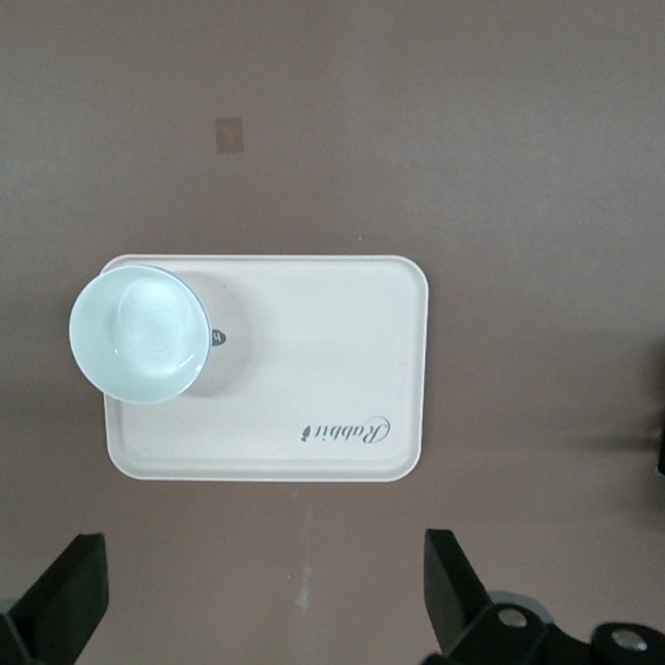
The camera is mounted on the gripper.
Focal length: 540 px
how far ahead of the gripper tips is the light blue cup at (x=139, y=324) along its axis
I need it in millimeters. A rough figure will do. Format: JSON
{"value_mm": 338}
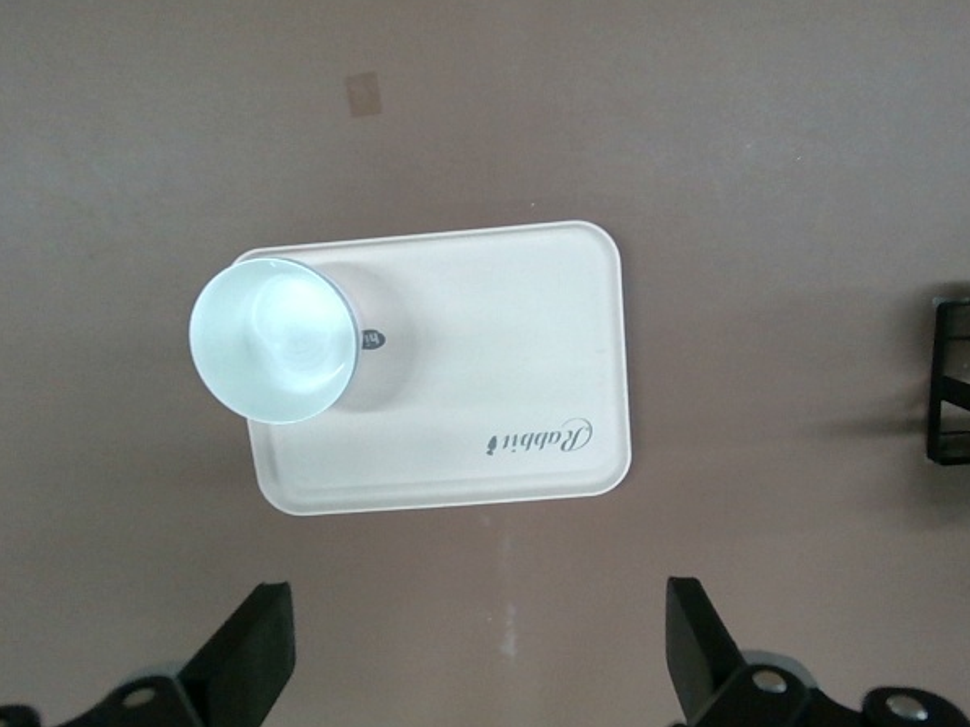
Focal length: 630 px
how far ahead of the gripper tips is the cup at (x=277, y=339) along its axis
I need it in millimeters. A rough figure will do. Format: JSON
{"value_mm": 330}
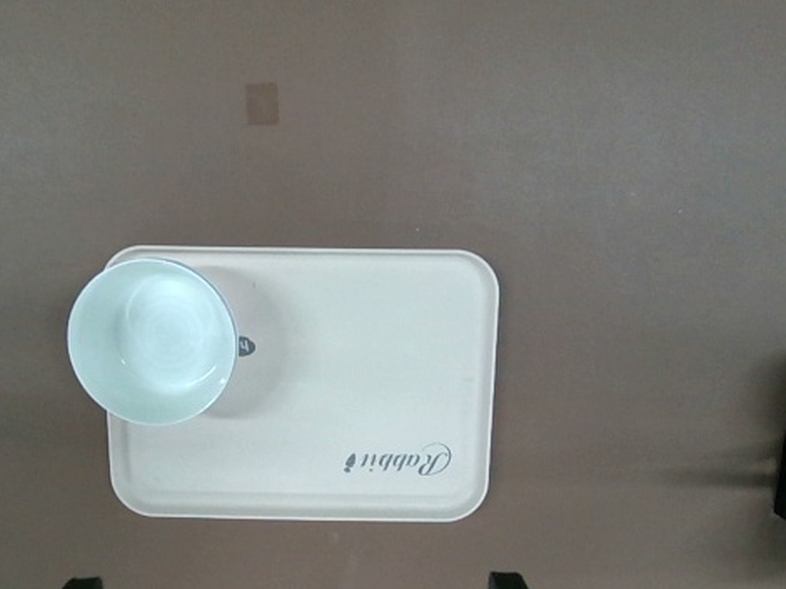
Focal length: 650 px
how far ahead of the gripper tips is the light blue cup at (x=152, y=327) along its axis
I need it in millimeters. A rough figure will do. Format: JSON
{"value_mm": 339}
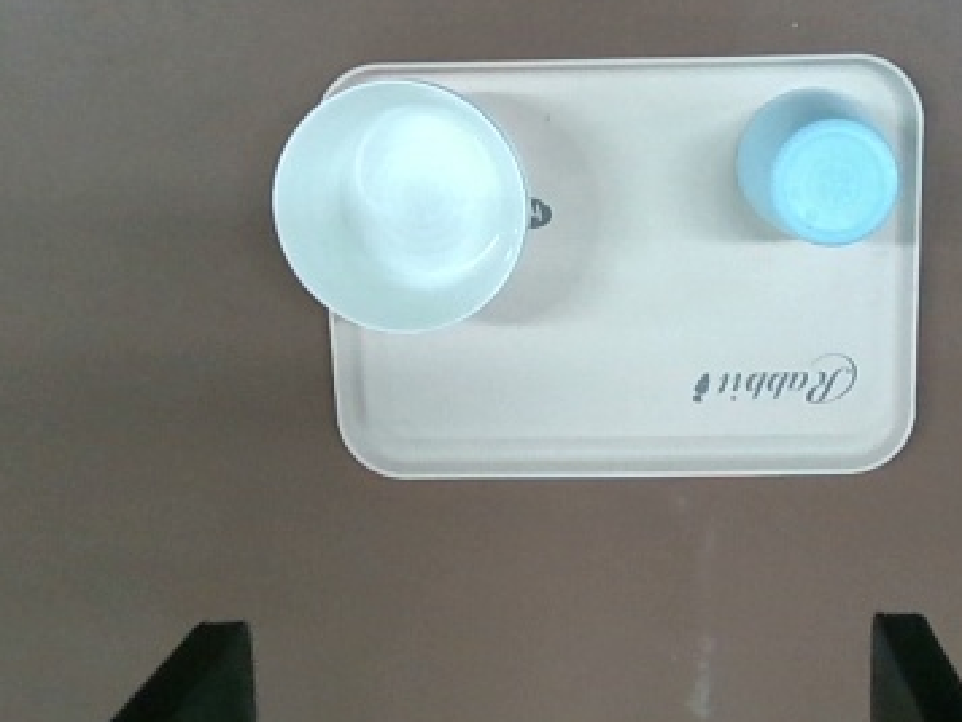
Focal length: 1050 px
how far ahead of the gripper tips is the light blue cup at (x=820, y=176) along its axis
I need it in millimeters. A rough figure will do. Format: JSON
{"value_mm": 295}
